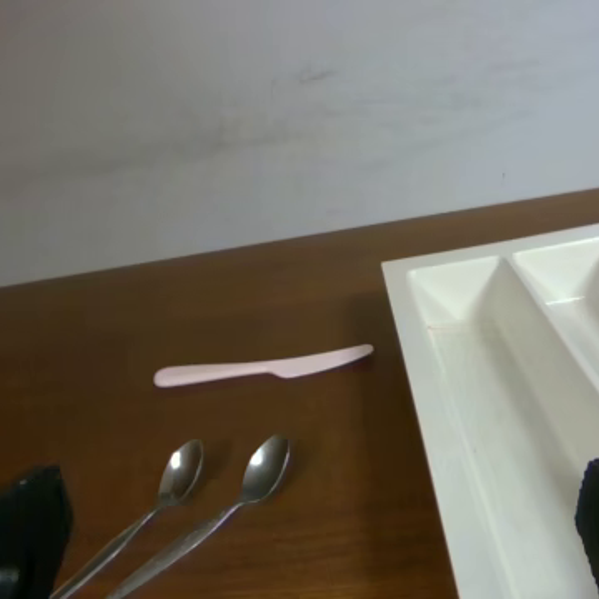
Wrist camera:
Lateral offset, tool tip to the pale plastic knife? (Unit: inches) Roughly is fine. Tell me briefly. -> Roughly 1 inch to the left.
Robot self-check: advance 8.3 inches in gripper direction; still short of the spoon at x=265, y=471? Answer yes or no. -> no
Looking at the image, is the spoon at x=265, y=471 situated on the gripper's left or right? Answer in a sentence. -> For the spoon at x=265, y=471, it's left.
